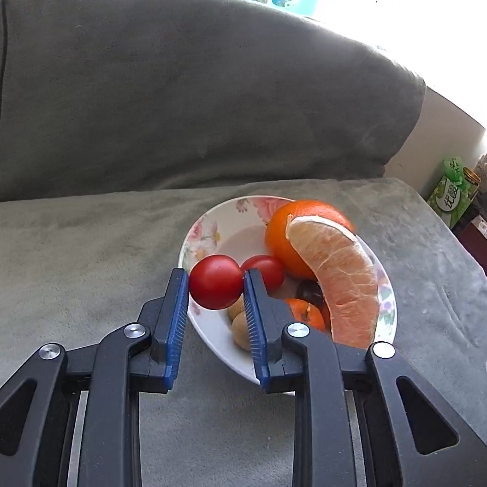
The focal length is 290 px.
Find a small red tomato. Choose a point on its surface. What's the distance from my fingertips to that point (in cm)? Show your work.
Where the fingertips would meet: at (216, 278), depth: about 13.1 cm
Small red tomato: at (215, 279), depth: about 11.4 cm
Ahead = object depth - fingertip depth = 11.4 - 13.1 = -1.7 cm
Right of the fingertips: about 0.0 cm
Down from the fingertips: about -0.4 cm
Distance = sqrt(ahead^2 + right^2 + down^2) = sqrt((-1.7)^2 + 0.0^2 + (-0.4)^2) = 1.7 cm
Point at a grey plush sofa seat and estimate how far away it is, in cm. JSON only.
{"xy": [153, 102], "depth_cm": 24.3}
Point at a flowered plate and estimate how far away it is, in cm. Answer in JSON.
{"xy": [233, 228], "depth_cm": 23.7}
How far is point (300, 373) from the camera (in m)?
0.064
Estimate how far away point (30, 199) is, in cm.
23.0
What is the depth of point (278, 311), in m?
0.088
